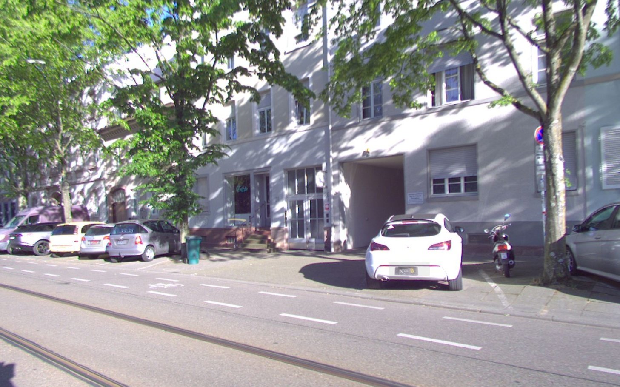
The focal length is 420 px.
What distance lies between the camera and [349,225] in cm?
1725

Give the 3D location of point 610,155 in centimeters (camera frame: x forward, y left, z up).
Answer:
(1125, -778, 96)

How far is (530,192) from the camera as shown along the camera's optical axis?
12419mm

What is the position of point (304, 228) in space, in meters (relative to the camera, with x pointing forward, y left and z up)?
(19.65, 0.28, -1.58)

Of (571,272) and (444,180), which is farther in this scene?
(444,180)

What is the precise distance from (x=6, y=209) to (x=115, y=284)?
41.8m

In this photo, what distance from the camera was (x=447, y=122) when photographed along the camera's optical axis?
14.0 m

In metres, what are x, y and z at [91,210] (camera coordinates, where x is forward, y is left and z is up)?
(30.34, 15.81, -1.19)

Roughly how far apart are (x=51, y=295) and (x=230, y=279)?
414 centimetres

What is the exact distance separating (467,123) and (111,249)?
1323 cm

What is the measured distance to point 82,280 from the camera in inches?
449

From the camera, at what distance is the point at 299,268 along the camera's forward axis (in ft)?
41.5

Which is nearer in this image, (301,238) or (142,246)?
(142,246)

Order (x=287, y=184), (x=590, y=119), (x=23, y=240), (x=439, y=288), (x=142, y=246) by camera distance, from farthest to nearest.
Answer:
(x=23, y=240)
(x=287, y=184)
(x=142, y=246)
(x=590, y=119)
(x=439, y=288)

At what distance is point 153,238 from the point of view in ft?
53.4

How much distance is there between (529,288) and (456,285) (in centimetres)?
127

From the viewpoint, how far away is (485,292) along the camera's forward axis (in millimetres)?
7872

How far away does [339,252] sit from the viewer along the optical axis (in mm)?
16501

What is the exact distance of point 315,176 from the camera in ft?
58.1

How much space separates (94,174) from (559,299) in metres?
30.4

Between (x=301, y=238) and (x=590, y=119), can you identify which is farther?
(x=301, y=238)

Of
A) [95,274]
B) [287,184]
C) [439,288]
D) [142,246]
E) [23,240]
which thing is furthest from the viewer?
[23,240]

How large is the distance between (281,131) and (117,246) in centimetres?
807
